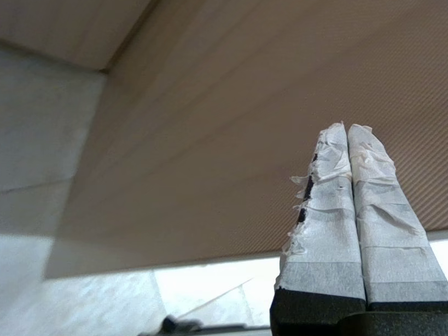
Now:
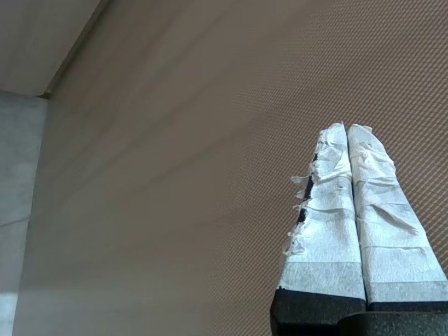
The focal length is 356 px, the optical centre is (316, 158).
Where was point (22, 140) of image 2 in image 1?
[83, 109]
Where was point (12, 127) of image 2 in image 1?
[76, 97]
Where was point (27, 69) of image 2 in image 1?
[93, 45]
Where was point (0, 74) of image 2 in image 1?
[72, 48]
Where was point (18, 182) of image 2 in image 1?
[77, 145]
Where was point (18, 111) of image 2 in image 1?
[81, 84]
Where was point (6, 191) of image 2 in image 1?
[67, 151]
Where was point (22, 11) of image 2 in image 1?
out of view
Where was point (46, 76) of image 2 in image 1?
[109, 52]
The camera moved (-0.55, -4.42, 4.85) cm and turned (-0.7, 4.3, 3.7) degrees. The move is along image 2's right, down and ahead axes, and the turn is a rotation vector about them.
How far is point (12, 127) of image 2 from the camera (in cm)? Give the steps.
Match in image 1: (76, 97)
Lens distortion: small
Corrected for the turn = (76, 97) rotated by (0.7, -4.3, -3.7) degrees = (31, 106)
Shift in y = 106 - 127 = -21 px
Pixels from centre = 106 - 158 = -52 px
Depth = (focal length · move down - pixels from centre · move ahead) / shift = (356 · (-4.42) - (-52) · 4.85) / (-21) = (-1573.52 - (-252.2)) / (-21) = -1321.32 / (-21) = 62.9 cm
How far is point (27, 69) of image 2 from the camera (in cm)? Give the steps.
Match in image 1: (93, 45)
Lens distortion: too large to triangulate
Depth by eye ≈ 55.5 cm
